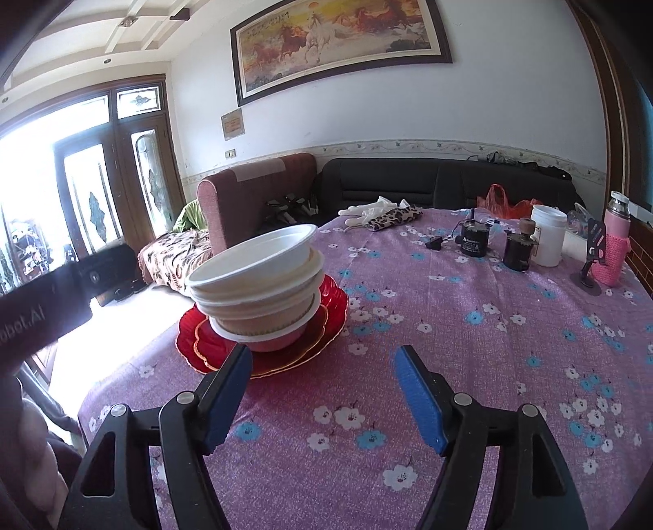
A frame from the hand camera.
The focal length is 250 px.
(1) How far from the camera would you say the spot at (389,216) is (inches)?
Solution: It's roughly 23.8 in from the lens.
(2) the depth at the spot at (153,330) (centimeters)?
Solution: It's 160.0 cm away.
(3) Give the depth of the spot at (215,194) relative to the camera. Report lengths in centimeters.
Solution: 120.1 cm, roughly.
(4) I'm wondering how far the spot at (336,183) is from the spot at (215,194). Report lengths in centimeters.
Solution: I get 83.6 cm.
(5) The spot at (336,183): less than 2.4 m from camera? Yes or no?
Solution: yes
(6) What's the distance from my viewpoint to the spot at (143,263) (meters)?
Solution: 2.122 m or so.
